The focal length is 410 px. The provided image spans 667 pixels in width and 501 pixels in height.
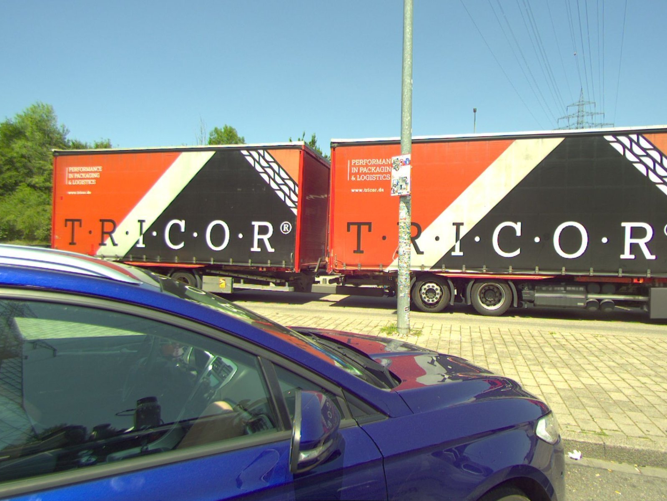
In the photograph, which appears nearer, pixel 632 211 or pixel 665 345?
pixel 665 345

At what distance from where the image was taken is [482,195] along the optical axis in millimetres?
9179

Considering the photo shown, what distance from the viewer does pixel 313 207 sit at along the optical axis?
10175mm

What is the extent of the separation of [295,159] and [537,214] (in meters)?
6.35

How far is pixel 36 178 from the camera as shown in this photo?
12.5m

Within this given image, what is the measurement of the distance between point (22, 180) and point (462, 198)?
4716 centimetres

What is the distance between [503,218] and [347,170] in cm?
377

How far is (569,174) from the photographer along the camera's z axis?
343 inches

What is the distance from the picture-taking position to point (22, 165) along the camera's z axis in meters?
43.7

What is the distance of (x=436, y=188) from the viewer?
371 inches

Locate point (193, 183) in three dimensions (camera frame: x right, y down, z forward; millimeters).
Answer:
(-3666, -1693, 10945)

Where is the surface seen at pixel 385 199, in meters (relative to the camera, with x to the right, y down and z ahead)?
(1.23, -1.16, 9.71)

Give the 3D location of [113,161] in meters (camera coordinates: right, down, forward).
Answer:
(-6.15, -2.39, 11.79)

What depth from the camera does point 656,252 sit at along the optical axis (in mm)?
8295

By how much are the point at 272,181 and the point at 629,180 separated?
26.6ft

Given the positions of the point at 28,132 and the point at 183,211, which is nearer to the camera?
the point at 183,211

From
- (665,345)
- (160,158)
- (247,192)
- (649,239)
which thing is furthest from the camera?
(160,158)

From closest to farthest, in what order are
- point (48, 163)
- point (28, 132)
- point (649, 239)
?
point (649, 239) → point (48, 163) → point (28, 132)

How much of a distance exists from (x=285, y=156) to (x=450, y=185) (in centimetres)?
424

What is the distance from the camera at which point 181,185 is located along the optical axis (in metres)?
11.2

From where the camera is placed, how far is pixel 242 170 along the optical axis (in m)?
10.8

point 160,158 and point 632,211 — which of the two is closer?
point 632,211

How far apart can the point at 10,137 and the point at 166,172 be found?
4618cm
